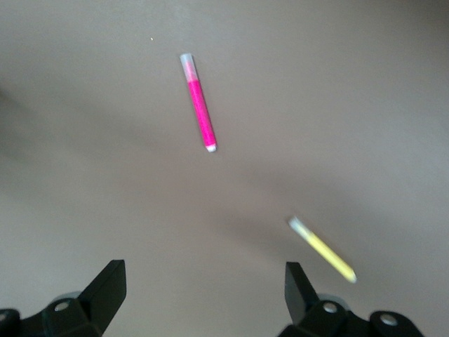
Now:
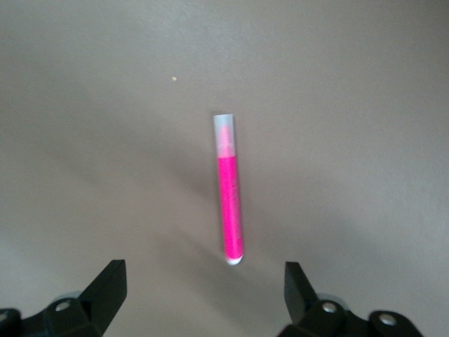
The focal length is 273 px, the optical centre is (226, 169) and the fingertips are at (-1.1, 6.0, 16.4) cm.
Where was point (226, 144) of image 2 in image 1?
[190, 73]
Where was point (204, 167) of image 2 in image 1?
[181, 92]
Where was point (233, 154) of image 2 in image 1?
[196, 79]
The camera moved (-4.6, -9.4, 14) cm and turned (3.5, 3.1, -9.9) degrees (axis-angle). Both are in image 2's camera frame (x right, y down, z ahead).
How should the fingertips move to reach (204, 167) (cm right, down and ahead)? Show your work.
Match in image 1: (181, 92)
Lens distortion: small
Corrected for the turn = (181, 92) rotated by (-3.5, -3.1, 9.9) degrees = (179, 101)
Disparity in y = 101 - 167 = -66 px
Pixels from centre = 101 - 169 = -68 px
Depth = (focal length * move down - pixels from centre * move ahead) / disparity = (273 * (-9.4) - (-68) * 14) / (-66) = (-2566.2 - (-952)) / (-66) = -1614.2 / (-66) = 24.5 cm
Right of the camera = (x - centre x) * depth / focal length = (204 - 226) * 24.5 / 273 = -2.0 cm
Down from the camera = (y - centre y) * depth / focal length = (167 - 169) * 24.5 / 273 = -0.2 cm
Offset = (right, down, depth) - fingertips = (-2.0, -0.2, 24.5) - (-1.1, 6.0, 16.4) = (-0.9, -6.2, 8.1) cm
Would closing now pinch that exact spot? no
